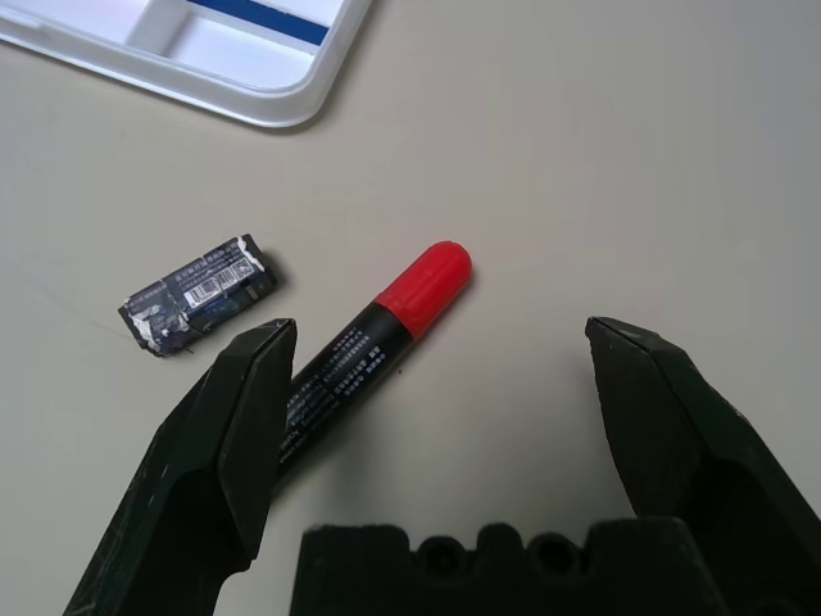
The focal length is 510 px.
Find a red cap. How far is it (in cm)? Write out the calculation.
Location: (429, 285)
Edge pixels: (410, 265), (448, 304)
Apparent span = √((448 − 410)² + (304 − 265)²) = 54 px
Actual span ≈ 1.6 cm
Depth = focal length × actual span ÷ apparent span = 510 × 1.6 ÷ 54 = 15.1 cm
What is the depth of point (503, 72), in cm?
18.7
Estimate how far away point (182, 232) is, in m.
0.16
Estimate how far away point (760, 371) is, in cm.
16.0
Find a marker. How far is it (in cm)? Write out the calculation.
Location: (363, 353)
Edge pixels: (343, 333), (384, 375)
Apparent span = √((384 − 343)² + (375 − 333)²) = 59 px
Actual span ≈ 1.7 cm
Depth = focal length × actual span ÷ apparent span = 510 × 1.7 ÷ 59 = 14.7 cm
